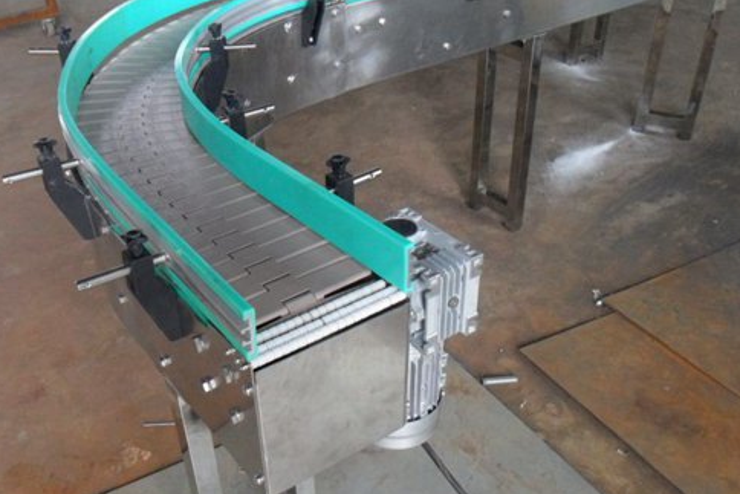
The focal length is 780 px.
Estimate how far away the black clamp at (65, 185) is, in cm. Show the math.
Edge pixels: (35, 142), (96, 238)
Real size ≈ 15.1 cm
Size in pixels = sqrt((96 - 35)^2 + (238 - 142)^2) = 114 px
Depth = focal length * real size / size in pixels = 780 * 15.1 / 114 = 103.3 cm
